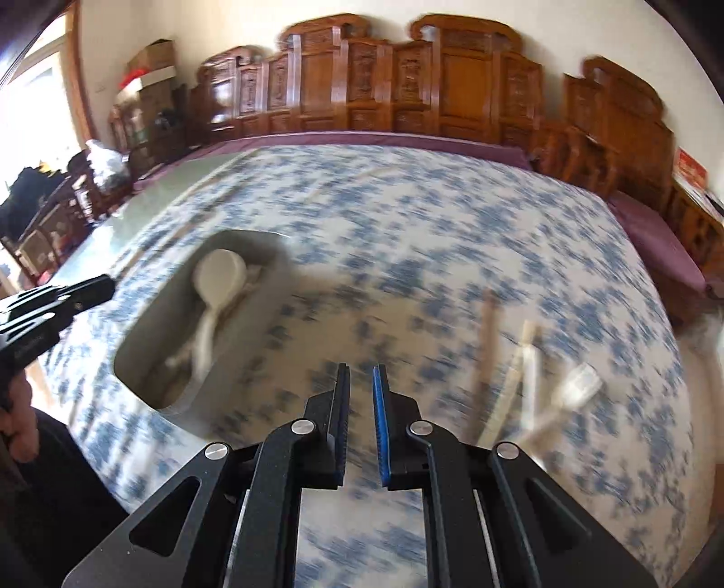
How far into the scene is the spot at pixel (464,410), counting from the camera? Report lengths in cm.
approximately 19.8 centimetres
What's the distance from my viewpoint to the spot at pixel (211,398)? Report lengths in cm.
approximately 18.2 centimetres
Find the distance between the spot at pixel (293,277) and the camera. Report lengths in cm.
approximately 28.6 centimetres
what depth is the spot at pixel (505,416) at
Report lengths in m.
approximately 0.189 metres
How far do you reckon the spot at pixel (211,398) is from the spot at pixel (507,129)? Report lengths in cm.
approximately 132.6 centimetres
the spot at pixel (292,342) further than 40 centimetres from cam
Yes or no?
no
